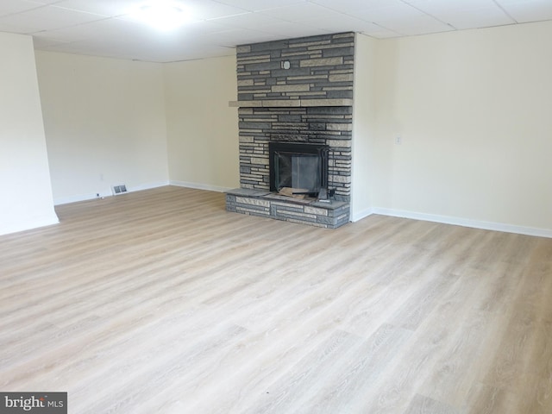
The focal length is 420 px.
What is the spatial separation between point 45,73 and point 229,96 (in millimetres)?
2810

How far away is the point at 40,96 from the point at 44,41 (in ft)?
3.85

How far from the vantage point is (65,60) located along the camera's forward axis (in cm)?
651

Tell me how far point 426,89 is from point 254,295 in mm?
3557

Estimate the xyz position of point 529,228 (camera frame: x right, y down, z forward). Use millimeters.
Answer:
(2903, 242, 4785)

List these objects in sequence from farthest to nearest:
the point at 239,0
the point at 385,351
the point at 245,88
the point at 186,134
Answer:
the point at 186,134, the point at 245,88, the point at 239,0, the point at 385,351

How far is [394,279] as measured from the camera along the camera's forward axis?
355cm

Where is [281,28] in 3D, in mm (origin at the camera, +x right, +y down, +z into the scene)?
(63, -1996, 4676)

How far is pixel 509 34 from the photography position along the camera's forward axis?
457 centimetres

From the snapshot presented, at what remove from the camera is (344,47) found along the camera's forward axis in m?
4.97

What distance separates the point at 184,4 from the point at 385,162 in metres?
3.30

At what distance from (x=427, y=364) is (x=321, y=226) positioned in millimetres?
2911

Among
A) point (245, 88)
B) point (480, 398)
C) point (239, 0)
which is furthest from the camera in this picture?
point (245, 88)

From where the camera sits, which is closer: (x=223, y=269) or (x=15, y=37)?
(x=223, y=269)

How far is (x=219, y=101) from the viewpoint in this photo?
7223mm

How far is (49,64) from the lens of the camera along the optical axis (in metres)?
6.34

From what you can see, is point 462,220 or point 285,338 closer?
point 285,338

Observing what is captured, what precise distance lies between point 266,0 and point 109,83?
461 cm

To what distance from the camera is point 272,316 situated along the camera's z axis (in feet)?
9.55

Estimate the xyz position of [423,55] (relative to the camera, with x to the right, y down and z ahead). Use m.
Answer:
(1.83, -1.87, 5.15)

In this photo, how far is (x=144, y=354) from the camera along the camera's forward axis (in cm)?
246

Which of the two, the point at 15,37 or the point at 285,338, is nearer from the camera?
the point at 285,338

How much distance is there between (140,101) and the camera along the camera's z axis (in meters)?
7.66
